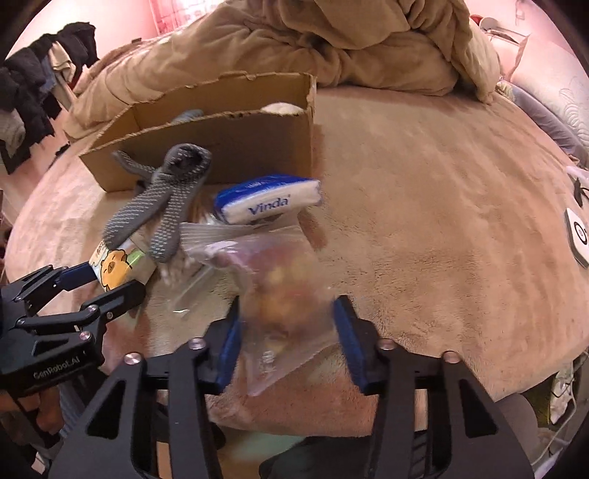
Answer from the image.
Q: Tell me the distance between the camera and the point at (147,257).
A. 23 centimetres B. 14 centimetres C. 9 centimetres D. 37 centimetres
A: B
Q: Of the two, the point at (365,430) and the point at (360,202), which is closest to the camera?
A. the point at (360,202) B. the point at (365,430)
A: B
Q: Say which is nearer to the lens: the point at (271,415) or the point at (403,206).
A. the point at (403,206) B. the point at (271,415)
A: B
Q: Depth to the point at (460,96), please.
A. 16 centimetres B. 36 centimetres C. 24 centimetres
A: B
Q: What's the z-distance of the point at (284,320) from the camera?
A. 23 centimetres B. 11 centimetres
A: B
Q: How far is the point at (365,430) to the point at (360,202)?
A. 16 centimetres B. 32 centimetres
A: A
